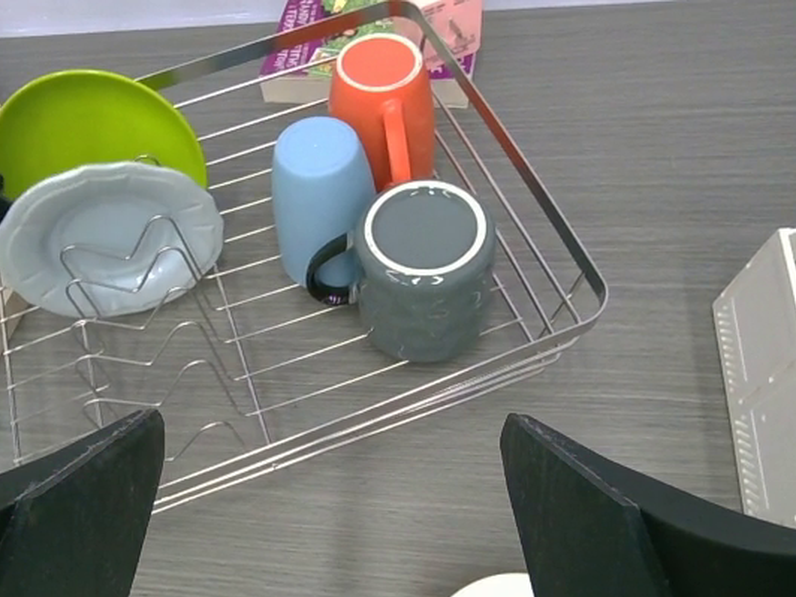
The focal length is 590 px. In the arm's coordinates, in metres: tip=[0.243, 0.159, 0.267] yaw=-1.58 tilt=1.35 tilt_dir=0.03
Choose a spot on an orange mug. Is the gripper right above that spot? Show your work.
Orange mug: at (379, 93)
Spot straight below the gripper: (405, 566)
Error right in the image ≈ 0.008 m (measured in the arm's xy plane; from this camera angle, the point appears left of the landing spot)
Error up in the image ≈ 0.269 m
Image right, in the arm's axes = (cos(yaw), sin(yaw)) = (cos(-1.58), sin(-1.58)) = (-0.009, -1.000)
Image up, in the arm's axes = (-sin(yaw), cos(yaw)) = (1.000, -0.009)
Move = error right × image right + error up × image up = 0.008 × (-0.009, -1.000) + 0.269 × (1.000, -0.009) = (0.269, -0.010) m
Goal = tip + move = (0.243, 0.159) + (0.269, -0.010) = (0.512, 0.149) m
Distance to move = √(0.269² + (-0.010)²) = 0.269 m
Lined up (within 0.02 m)? 0.269 ≥ 0.02, so no
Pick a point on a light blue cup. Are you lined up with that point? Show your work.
Light blue cup: at (323, 186)
Spot straight below the gripper: (405, 566)
Error right in the image ≈ -0.028 m
Error up in the image ≈ 0.199 m
Image right, in the arm's axes = (cos(yaw), sin(yaw)) = (cos(-1.58), sin(-1.58)) = (-0.009, -1.000)
Image up, in the arm's axes = (-sin(yaw), cos(yaw)) = (1.000, -0.009)
Move = error right × image right + error up × image up = -0.028 × (-0.009, -1.000) + 0.199 × (1.000, -0.009) = (0.199, 0.026) m
Goal = tip + move = (0.243, 0.159) + (0.199, 0.026) = (0.442, 0.185) m
Distance to move = √(0.199² + 0.026²) = 0.201 m
Lined up (within 0.02 m)? 0.201 ≥ 0.02, so no
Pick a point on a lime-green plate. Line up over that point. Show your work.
Lime-green plate: at (74, 118)
Spot straight below the gripper: (405, 566)
Error right in the image ≈ -0.204 m
Error up in the image ≈ 0.279 m
Image right, in the arm's axes = (cos(yaw), sin(yaw)) = (cos(-1.58), sin(-1.58)) = (-0.009, -1.000)
Image up, in the arm's axes = (-sin(yaw), cos(yaw)) = (1.000, -0.009)
Move = error right × image right + error up × image up = -0.204 × (-0.009, -1.000) + 0.279 × (1.000, -0.009) = (0.281, 0.201) m
Goal = tip + move = (0.243, 0.159) + (0.281, 0.201) = (0.524, 0.360) m
Distance to move = √(0.281² + 0.201²) = 0.345 m
Lined up already (within 0.02 m)? 0.345 ≥ 0.02, so no
